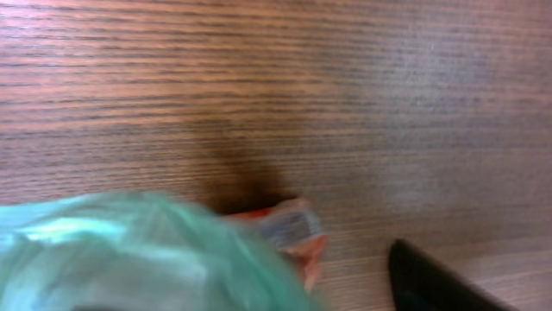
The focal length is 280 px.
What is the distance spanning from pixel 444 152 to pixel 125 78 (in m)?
0.144

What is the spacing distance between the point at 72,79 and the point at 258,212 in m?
0.087

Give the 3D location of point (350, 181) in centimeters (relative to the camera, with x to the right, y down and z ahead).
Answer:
(3.5, 1.2, 13.3)

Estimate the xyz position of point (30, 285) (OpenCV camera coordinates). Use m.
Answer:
(-0.097, 0.051, 0.110)

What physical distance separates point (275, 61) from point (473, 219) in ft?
0.488

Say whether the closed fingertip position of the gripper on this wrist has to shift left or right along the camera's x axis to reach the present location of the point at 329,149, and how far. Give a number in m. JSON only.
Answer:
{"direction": "right", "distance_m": 0.024}

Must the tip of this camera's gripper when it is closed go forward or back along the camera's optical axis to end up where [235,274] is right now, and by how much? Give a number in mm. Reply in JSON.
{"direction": "forward", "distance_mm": 33}

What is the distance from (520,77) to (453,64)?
0.129 ft

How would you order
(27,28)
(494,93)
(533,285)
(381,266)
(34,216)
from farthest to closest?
(533,285)
(381,266)
(494,93)
(34,216)
(27,28)

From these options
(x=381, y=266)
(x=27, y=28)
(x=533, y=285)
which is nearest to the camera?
(x=27, y=28)

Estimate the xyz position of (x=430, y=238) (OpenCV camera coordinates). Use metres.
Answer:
(0.090, 0.048, 0.162)

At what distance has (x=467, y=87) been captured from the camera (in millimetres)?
126

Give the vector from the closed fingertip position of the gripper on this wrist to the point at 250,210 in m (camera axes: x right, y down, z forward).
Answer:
(-0.011, -0.009, 0.032)

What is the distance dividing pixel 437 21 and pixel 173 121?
111mm

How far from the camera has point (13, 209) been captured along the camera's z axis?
10.5 cm

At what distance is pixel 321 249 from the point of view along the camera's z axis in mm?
147

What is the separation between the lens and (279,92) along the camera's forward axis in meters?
0.109

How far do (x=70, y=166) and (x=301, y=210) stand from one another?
0.316 feet

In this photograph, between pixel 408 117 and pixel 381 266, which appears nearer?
pixel 408 117

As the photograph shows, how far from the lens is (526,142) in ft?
0.482

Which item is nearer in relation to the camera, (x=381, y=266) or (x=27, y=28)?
(x=27, y=28)

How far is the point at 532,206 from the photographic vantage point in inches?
6.66

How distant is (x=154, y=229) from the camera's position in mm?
116

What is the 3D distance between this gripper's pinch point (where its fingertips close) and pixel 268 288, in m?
0.050

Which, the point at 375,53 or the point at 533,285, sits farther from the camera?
the point at 533,285

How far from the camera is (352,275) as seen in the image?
0.161 metres

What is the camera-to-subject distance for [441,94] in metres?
0.124
